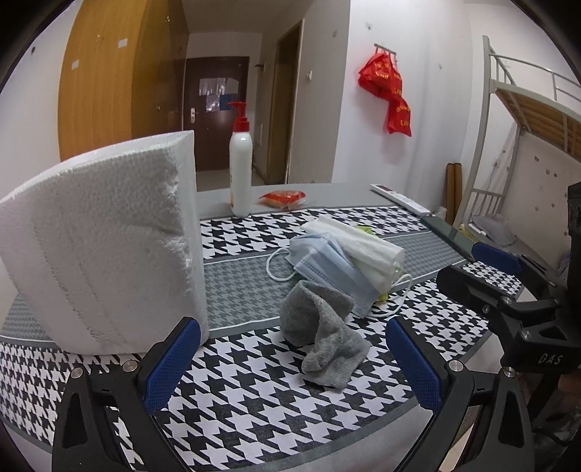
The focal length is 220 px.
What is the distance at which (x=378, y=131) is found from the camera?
1.33 meters

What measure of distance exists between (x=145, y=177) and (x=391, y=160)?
1.78 m

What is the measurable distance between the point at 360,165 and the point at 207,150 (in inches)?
113.37

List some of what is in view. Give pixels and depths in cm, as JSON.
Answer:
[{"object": "white foam block", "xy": [105, 254], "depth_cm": 9.8}, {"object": "pale blue face mask", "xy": [327, 271], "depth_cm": 22.1}, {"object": "crumpled grey sock", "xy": [323, 334], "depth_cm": 14.7}]

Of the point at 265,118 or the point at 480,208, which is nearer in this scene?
the point at 480,208

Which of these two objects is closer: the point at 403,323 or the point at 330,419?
the point at 403,323

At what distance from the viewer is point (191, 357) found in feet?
0.31

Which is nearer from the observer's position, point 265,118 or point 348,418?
point 348,418

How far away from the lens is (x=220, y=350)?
17.5cm

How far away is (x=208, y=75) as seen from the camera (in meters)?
2.55

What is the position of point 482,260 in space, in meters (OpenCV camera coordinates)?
(0.188, 0.007, 0.162)

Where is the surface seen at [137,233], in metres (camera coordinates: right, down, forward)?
(-0.085, -0.011, 0.102)

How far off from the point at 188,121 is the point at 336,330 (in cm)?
391.0

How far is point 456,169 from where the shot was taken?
1750mm

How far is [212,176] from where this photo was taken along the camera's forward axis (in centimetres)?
323.9

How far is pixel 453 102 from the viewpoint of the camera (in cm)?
133.9

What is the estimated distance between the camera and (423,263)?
31.2 cm

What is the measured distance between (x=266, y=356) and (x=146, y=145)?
0.25 meters
